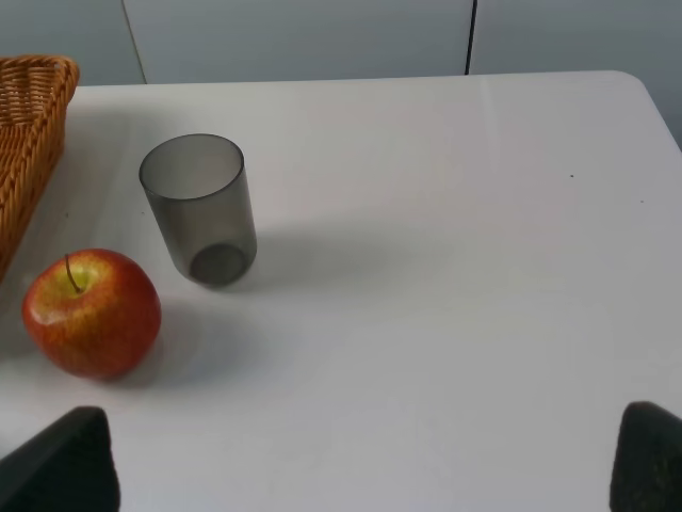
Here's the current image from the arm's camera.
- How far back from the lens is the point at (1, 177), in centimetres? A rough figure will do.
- Approximately 56 cm.
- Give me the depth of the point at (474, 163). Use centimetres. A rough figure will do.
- Estimated at 58 cm.
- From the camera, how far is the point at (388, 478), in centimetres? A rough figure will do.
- Its depth is about 39 cm.
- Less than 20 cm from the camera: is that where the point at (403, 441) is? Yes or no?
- no
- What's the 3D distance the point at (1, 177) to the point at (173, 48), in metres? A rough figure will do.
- Around 0.37 m, point to point.
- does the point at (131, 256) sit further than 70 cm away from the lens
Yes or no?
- no
